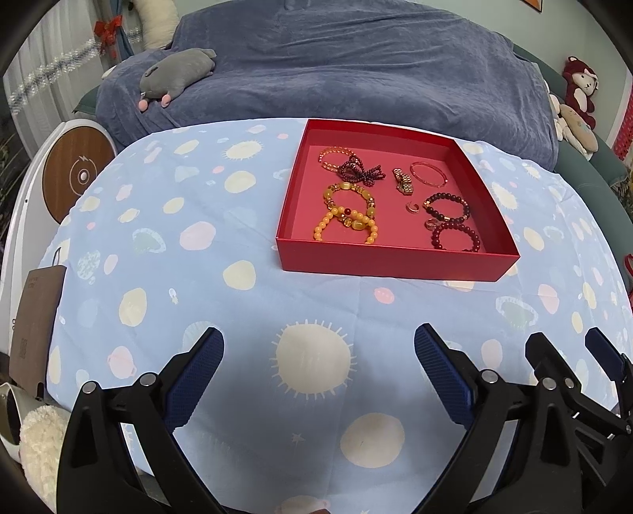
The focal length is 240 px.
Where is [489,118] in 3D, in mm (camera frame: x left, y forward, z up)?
(-712, 693, 576)

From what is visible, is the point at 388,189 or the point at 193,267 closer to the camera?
the point at 193,267

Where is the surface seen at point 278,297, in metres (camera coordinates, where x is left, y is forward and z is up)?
(0.035, 0.217, -0.036)

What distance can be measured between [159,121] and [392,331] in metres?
1.11

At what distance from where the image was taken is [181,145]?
1.300 feet

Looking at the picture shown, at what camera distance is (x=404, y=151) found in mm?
352

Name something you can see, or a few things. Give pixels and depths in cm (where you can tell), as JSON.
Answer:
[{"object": "shallow red box", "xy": [395, 263], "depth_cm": 20.6}, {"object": "brown card", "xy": [33, 320]}, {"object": "grey plush toy", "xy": [178, 75], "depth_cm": 70.8}, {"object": "small gold watch", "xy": [403, 182], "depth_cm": 29.8}, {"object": "tangled dark bead strand", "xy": [362, 169]}, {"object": "thin orange bangle", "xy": [429, 174]}]

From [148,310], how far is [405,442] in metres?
0.27

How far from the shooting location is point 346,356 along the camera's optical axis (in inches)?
7.34

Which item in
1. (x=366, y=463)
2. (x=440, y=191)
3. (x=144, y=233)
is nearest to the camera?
(x=366, y=463)

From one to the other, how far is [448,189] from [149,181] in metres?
0.48

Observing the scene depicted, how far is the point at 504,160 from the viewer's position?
39.3 cm

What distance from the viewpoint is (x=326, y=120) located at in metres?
0.33

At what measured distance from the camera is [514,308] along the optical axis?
0.20 metres

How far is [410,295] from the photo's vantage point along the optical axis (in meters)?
0.21

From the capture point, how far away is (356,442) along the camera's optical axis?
0.14m

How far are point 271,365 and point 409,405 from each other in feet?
0.39

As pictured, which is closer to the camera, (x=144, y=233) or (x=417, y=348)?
(x=417, y=348)
